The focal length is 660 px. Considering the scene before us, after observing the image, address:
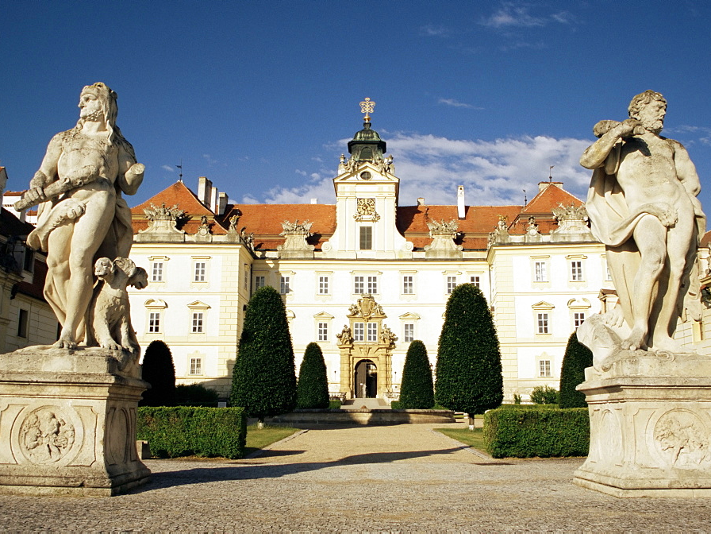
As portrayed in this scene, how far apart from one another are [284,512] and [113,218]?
10.8 feet

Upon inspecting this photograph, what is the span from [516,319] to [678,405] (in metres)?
36.5

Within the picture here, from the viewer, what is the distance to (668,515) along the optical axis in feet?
15.1

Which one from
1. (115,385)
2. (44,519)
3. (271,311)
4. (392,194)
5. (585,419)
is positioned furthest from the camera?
(392,194)

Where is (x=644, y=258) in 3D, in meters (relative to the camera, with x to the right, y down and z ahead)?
(2.58, -0.07, 5.87)

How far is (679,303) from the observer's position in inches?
237

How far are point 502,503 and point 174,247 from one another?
3920 cm

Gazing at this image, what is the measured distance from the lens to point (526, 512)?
15.8 ft

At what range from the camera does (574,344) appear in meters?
22.5

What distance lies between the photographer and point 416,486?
647cm

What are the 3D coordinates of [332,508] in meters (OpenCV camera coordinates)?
(-0.18, 1.87, 5.10)

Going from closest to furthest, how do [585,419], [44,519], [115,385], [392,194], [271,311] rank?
[44,519] → [115,385] → [585,419] → [271,311] → [392,194]

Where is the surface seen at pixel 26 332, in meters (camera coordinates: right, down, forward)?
(-12.41, 2.47, 24.83)

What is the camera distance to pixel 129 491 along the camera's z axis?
571 centimetres

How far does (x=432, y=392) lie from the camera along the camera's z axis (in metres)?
31.8

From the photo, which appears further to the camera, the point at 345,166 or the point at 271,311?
the point at 345,166

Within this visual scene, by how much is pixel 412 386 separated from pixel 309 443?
575 inches

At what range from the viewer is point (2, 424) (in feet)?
18.3

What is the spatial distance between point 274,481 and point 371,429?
18.3 m

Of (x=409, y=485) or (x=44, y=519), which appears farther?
(x=409, y=485)

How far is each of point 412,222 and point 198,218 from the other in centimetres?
1507

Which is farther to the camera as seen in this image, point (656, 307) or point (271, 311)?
point (271, 311)

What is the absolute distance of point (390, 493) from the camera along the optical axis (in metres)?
5.96
